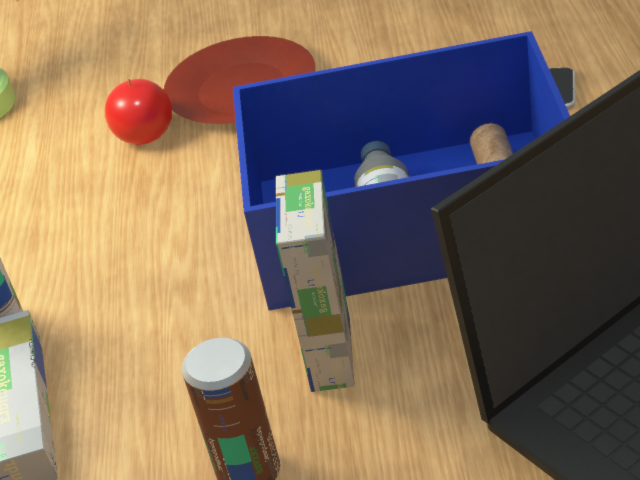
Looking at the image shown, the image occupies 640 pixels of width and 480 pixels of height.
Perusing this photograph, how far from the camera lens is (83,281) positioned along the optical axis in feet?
4.047

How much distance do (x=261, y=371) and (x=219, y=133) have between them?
0.376 metres

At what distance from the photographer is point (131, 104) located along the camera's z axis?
4.429 ft

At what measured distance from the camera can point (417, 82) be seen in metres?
1.247

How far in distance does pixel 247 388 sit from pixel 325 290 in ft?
0.372

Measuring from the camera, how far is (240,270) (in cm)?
121.0

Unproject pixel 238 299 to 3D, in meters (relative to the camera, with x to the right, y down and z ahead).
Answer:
(-0.077, 0.056, 1.179)

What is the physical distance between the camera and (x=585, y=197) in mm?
987

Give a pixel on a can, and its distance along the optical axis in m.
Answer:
(231,410), 0.931 m

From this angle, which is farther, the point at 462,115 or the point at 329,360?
the point at 462,115

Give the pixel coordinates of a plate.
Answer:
[227, 68]

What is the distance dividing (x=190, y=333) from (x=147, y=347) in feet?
0.135

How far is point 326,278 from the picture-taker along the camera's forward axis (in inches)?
38.94

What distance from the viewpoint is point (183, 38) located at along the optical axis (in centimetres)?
155.9

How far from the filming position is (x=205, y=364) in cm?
93.0

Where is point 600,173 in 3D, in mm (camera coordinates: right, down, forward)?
(222, -53, 988)

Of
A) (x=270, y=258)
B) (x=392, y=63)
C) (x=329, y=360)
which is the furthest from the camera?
(x=392, y=63)

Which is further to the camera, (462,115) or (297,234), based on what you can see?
(462,115)

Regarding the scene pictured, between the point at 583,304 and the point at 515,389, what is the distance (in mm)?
92
